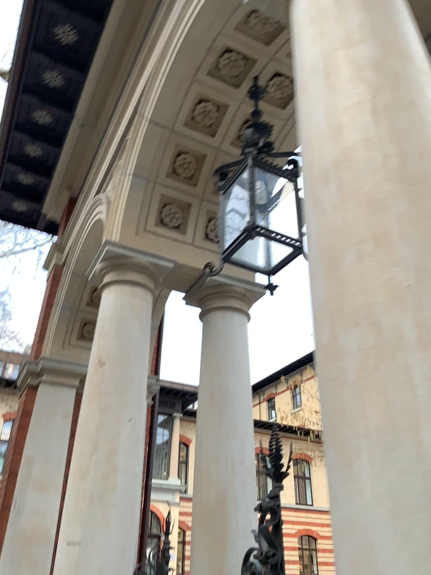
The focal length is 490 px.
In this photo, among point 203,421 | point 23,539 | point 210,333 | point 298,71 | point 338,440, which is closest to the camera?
point 338,440

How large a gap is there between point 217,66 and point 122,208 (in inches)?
43.7

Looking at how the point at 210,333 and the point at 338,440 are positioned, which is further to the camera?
the point at 210,333

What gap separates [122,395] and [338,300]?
6.80ft

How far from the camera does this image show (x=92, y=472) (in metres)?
2.57

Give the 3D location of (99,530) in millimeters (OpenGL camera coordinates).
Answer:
(-566, -1185, -2418)

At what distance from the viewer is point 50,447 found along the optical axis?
4525 millimetres

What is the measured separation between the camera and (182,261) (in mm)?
3391

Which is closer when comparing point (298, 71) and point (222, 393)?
point (298, 71)

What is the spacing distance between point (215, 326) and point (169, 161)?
3.94ft

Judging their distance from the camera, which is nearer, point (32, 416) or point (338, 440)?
point (338, 440)

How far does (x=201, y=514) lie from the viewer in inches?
110

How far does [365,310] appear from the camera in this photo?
0.88 m

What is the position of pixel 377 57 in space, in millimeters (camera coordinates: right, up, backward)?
(389, 552, -1181)

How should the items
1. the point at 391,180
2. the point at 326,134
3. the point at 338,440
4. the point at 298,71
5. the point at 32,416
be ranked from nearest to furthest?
the point at 338,440
the point at 391,180
the point at 326,134
the point at 298,71
the point at 32,416

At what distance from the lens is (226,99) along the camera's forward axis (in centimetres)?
330

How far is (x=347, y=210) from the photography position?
1.00 metres

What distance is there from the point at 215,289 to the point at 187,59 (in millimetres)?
1499

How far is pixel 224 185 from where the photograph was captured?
2.75 meters

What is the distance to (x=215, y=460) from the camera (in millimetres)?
2885

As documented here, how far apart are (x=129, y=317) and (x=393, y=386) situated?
2363mm

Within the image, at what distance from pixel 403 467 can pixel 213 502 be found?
89.7 inches

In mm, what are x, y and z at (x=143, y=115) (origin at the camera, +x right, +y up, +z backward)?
(-491, 1172, -3344)
